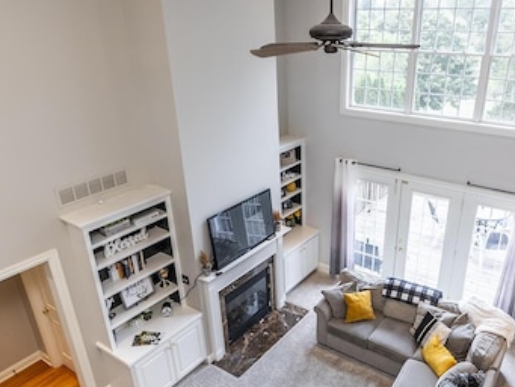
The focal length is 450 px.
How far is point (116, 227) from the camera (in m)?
4.98
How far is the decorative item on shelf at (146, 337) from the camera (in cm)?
537.1
